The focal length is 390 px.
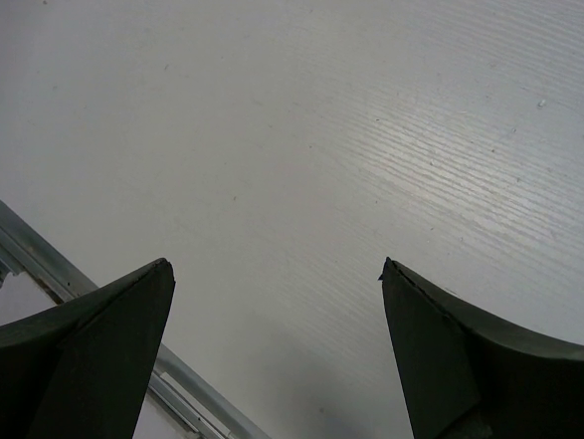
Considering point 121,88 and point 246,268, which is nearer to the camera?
point 246,268

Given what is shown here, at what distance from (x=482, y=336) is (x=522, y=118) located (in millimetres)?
214

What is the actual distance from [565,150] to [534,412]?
225 millimetres

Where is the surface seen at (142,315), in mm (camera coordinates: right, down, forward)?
(-46, 29, 119)

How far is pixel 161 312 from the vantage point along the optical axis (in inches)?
5.33

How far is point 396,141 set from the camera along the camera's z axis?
0.267 m

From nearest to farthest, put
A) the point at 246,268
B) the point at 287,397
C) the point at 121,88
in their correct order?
the point at 287,397 < the point at 246,268 < the point at 121,88

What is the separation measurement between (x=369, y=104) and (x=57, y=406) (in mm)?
255

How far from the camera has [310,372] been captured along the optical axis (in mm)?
269

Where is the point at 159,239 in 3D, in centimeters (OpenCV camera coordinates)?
(-11.2, 1.7, 33.0)

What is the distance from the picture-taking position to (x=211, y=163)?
32.0cm

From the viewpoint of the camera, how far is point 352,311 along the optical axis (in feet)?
0.865

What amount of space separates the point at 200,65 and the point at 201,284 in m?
0.187

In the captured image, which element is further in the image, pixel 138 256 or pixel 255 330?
pixel 138 256

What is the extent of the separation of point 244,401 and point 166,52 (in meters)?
0.304

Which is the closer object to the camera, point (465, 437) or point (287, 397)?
point (465, 437)

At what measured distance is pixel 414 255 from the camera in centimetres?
25.4

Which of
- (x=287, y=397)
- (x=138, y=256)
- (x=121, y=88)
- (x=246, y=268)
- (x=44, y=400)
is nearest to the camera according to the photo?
(x=44, y=400)

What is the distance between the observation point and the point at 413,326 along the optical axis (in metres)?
0.111

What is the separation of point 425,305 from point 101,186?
0.340 metres

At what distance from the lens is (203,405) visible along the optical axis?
296 mm

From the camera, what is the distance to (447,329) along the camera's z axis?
8.7 cm

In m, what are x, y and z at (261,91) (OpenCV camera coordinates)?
(-0.025, -0.102, 0.312)
